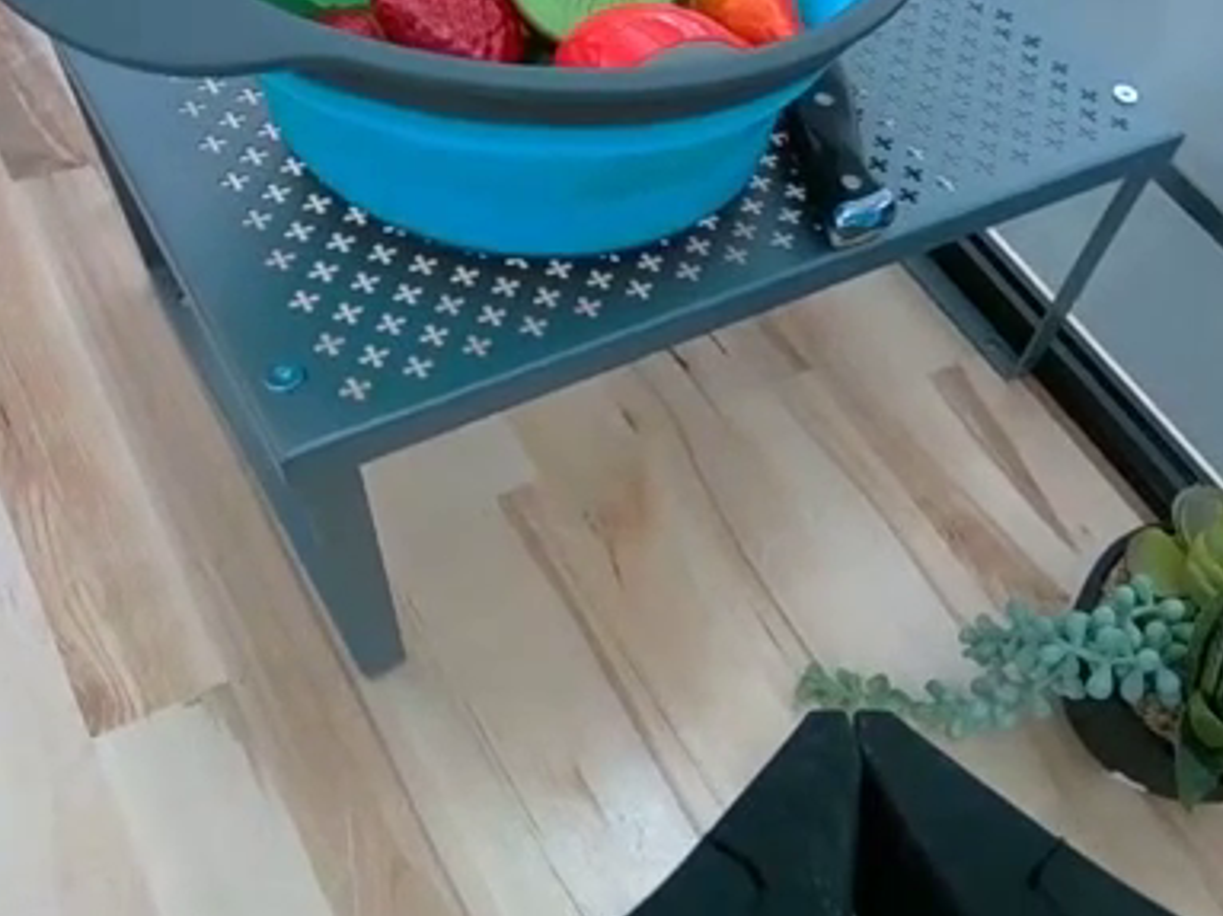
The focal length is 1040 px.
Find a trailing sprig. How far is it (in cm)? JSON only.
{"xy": [1106, 652], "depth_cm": 32.9}
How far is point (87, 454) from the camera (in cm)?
38.3
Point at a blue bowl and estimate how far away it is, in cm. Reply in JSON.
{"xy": [515, 189], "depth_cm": 23.9}
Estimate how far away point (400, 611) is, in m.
0.38
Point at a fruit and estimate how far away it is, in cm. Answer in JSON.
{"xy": [621, 43], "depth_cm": 23.8}
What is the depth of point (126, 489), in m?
0.38
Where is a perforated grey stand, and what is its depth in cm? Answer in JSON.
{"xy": [375, 336], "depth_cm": 26.2}
